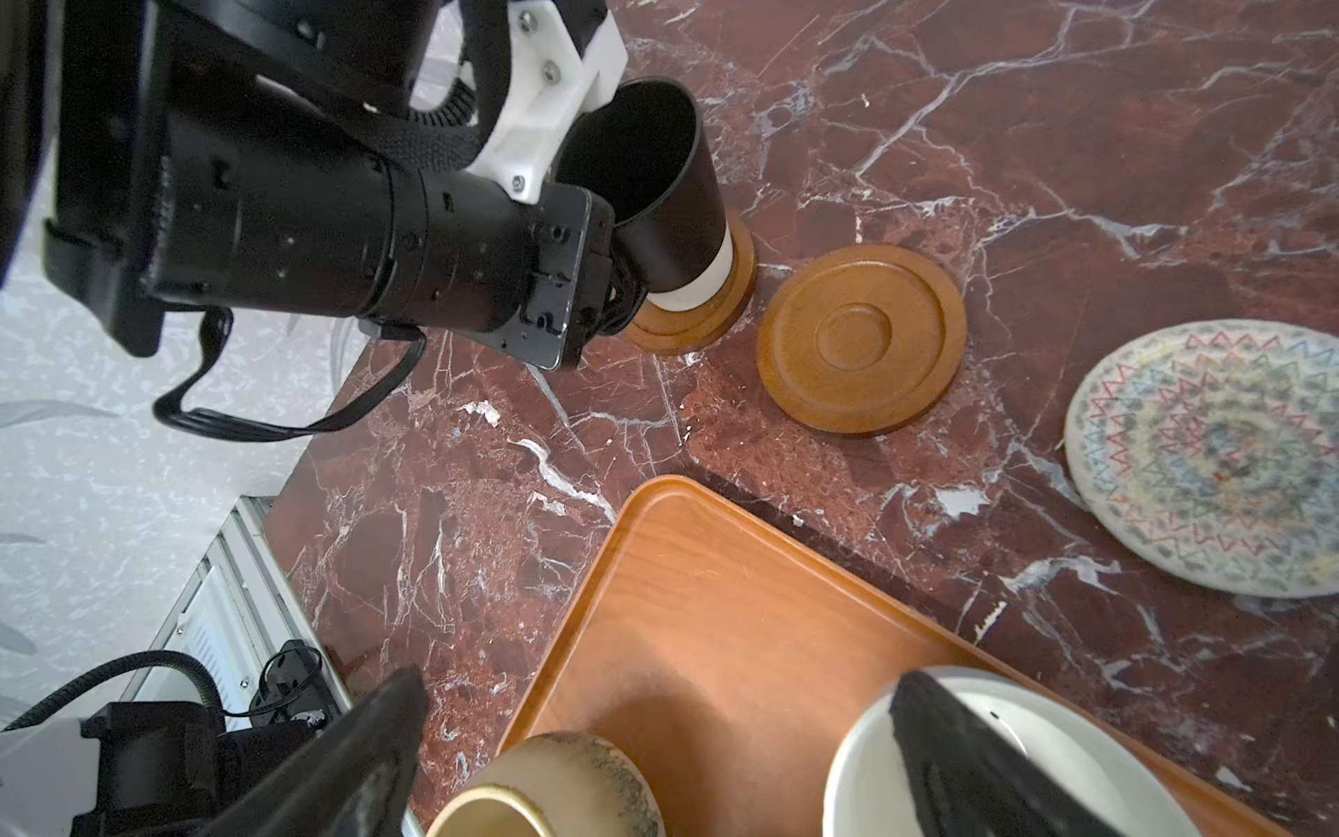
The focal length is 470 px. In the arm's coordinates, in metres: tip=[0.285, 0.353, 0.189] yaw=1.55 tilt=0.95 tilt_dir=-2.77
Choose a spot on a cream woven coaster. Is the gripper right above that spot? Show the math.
Cream woven coaster: pixel (1211, 455)
Going straight down, the gripper lands at: (808, 650)
Offset right in the picture ~ 0.169 m
Offset up in the picture ~ 0.071 m
Picture right, in the arm's axes = (cos(yaw), sin(yaw)) = (cos(1.55), sin(1.55)) = (0.021, 1.000)
Picture up, in the arm's axes = (-sin(yaw), cos(yaw)) = (-1.000, 0.021)
Move = offset right * picture right + offset up * picture up = 0.169 * (0.021, 1.000) + 0.071 * (-1.000, 0.021) = (-0.067, 0.170) m
Target = tip + move = (0.285, 0.353) + (-0.067, 0.170) = (0.218, 0.523) m
Length of the move = sqrt((-0.067)**2 + 0.170**2) = 0.183 m
Lined up (within 0.02 m)? 0.183 >= 0.02, so no
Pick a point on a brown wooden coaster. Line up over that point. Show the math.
Brown wooden coaster: pixel (694, 320)
Going straight down, the gripper lands at: (808, 650)
Offset right in the picture ~ -0.048 m
Offset up in the picture ~ 0.190 m
Picture right, in the arm's axes = (cos(yaw), sin(yaw)) = (cos(1.55), sin(1.55)) = (0.021, 1.000)
Picture up, in the arm's axes = (-sin(yaw), cos(yaw)) = (-1.000, 0.021)
Move = offset right * picture right + offset up * picture up = -0.048 * (0.021, 1.000) + 0.190 * (-1.000, 0.021) = (-0.191, -0.044) m
Target = tip + move = (0.285, 0.353) + (-0.191, -0.044) = (0.094, 0.309) m
Length of the move = sqrt((-0.191)**2 + (-0.044)**2) = 0.196 m
Lined up already (within 0.02 m)? 0.196 >= 0.02, so no
